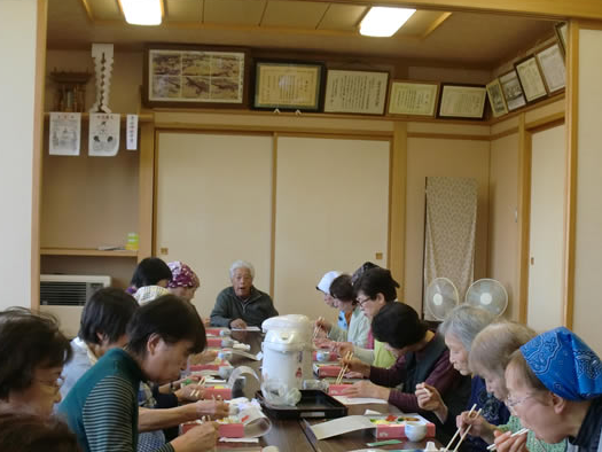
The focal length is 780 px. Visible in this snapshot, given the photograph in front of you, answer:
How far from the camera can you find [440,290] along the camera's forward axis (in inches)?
254

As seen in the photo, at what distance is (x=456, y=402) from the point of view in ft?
9.58

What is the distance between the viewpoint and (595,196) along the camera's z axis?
4.34 metres

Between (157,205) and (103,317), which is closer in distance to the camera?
(103,317)

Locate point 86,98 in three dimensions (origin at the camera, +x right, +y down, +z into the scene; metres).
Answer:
(-1.85, -1.10, 6.90)

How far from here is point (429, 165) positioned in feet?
23.5

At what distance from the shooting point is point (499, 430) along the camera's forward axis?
7.76 feet

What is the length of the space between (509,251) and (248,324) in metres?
2.45

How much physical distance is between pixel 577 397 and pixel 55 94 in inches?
237

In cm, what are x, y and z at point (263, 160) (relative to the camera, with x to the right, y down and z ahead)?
(-33, -58, 696)

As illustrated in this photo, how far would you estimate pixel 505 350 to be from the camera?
82.9 inches

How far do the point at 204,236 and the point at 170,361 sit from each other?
4.69 meters

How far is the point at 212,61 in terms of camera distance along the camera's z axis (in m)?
6.71

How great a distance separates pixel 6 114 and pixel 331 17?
112 inches

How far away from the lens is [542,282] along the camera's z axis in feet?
20.1

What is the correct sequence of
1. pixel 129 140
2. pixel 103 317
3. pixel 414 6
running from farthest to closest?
1. pixel 129 140
2. pixel 414 6
3. pixel 103 317

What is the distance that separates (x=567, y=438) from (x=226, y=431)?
108 centimetres

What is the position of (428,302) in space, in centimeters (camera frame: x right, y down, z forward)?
(108, 65, 655)

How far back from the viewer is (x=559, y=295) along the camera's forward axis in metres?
5.77

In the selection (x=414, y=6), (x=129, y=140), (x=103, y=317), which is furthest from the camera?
(x=129, y=140)

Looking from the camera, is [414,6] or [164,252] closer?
[414,6]

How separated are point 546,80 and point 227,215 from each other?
114 inches
